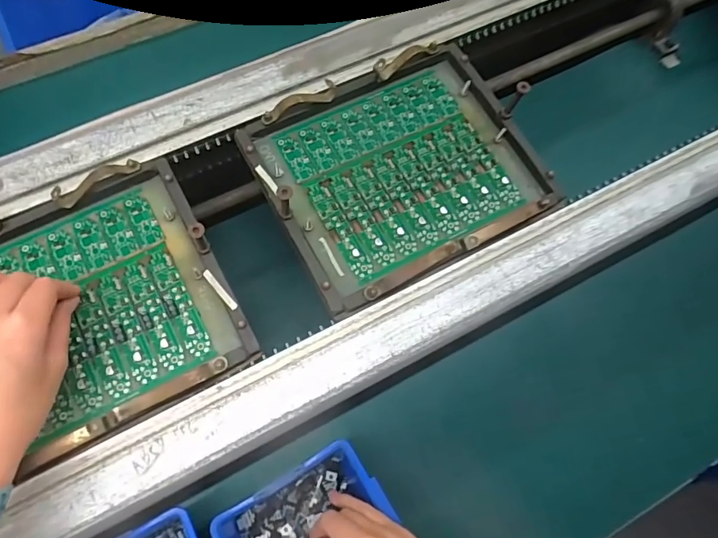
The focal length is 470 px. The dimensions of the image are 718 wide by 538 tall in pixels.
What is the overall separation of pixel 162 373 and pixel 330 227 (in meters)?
0.17

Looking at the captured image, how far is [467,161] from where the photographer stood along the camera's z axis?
1.341 ft

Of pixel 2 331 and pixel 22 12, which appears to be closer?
pixel 2 331

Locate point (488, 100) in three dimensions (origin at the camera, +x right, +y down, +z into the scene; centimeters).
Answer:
(11.2, -14.9, 42.4)

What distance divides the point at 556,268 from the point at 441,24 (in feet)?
0.81

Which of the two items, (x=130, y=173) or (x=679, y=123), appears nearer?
(x=130, y=173)

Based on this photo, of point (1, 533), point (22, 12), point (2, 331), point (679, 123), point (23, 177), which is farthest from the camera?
point (22, 12)

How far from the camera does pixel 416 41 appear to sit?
0.43m

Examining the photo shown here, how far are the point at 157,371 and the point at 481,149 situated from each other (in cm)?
31.7

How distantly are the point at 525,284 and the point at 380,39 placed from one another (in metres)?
0.25

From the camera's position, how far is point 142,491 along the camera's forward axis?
28.9 centimetres

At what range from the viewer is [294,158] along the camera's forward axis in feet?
1.28

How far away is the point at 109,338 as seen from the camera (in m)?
0.33

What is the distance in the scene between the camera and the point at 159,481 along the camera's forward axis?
29.2 cm

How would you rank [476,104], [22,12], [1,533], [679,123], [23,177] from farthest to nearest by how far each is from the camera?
[22,12], [679,123], [476,104], [23,177], [1,533]

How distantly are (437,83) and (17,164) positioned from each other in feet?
1.18

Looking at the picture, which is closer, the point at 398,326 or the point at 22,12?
the point at 398,326

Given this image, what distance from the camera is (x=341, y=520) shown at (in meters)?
0.33

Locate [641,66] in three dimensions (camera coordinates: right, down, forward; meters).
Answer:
(0.355, -0.257, 0.628)

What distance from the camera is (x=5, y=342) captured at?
24.0cm

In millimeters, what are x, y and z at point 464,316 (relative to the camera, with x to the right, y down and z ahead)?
(76, 35, 354)

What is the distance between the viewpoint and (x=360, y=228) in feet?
1.24

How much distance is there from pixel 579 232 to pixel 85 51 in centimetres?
51.0
